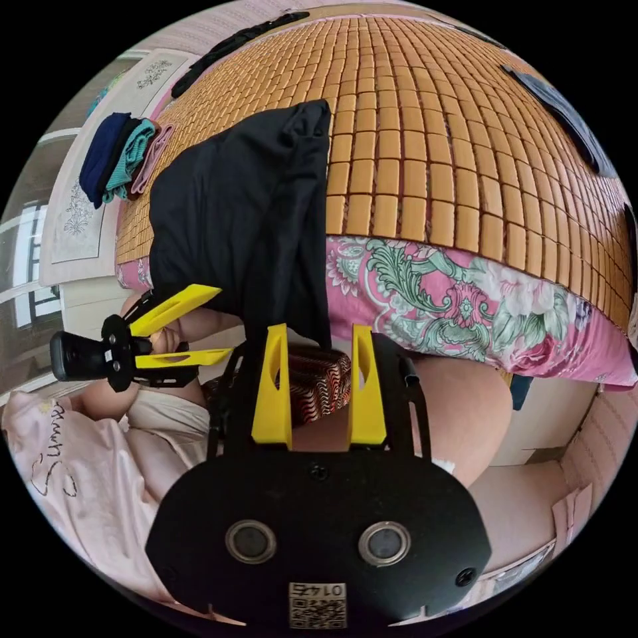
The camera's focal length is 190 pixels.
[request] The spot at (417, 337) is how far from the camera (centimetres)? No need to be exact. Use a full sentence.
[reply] From the lens, the spot at (417, 337) is about 18 centimetres away.
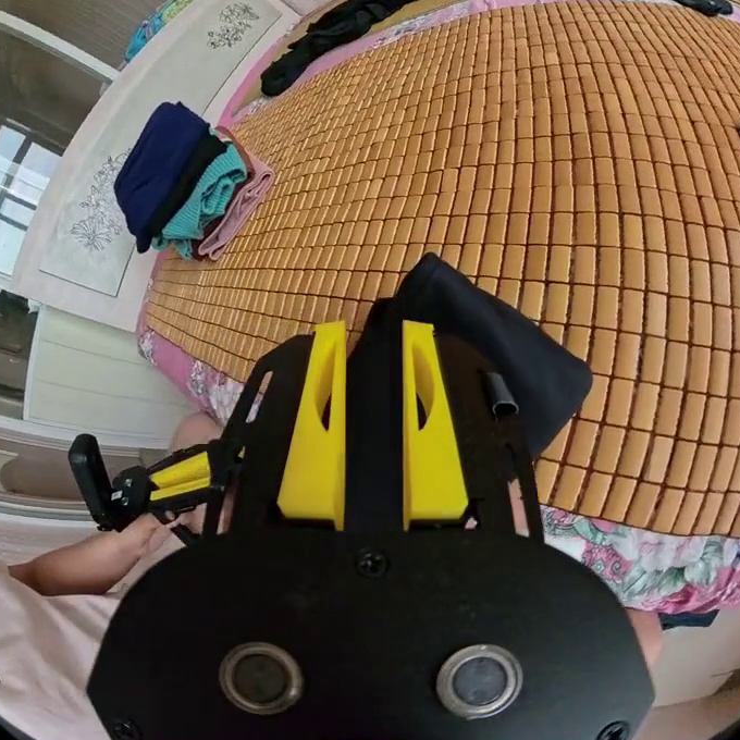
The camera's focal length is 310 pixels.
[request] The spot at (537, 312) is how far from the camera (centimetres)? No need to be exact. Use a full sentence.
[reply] From the lens, the spot at (537, 312) is about 29 centimetres away.
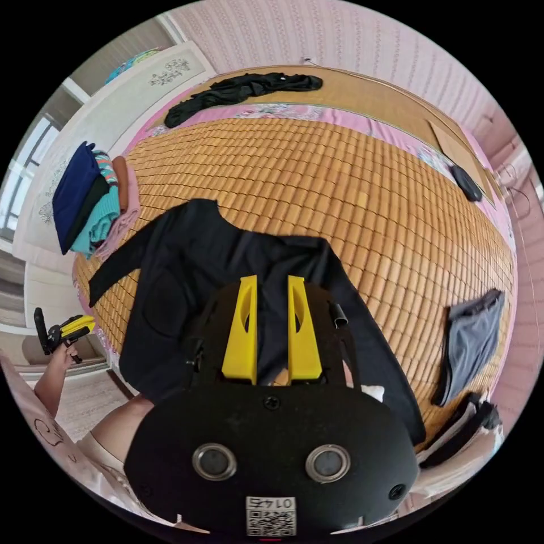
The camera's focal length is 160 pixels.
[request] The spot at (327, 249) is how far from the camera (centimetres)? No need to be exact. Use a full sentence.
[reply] From the lens, the spot at (327, 249) is about 31 centimetres away.
